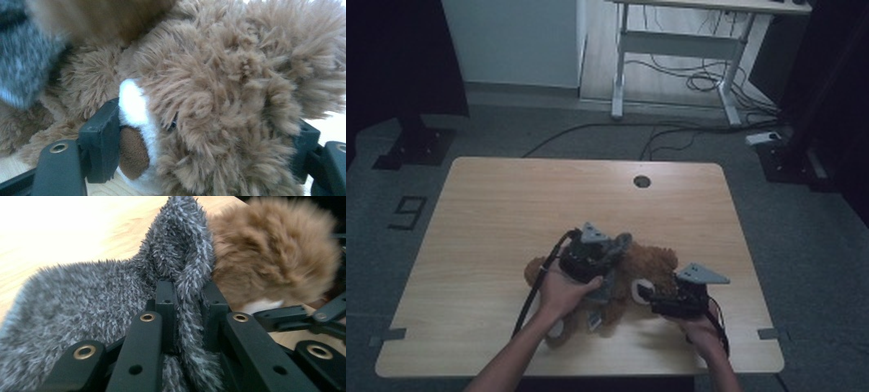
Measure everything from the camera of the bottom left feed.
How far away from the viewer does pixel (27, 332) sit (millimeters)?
130
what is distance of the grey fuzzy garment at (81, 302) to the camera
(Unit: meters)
0.156
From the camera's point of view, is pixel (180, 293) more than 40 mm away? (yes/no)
yes
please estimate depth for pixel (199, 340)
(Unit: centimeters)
8.7
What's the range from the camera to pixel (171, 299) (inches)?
3.4
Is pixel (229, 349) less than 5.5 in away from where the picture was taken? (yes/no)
yes
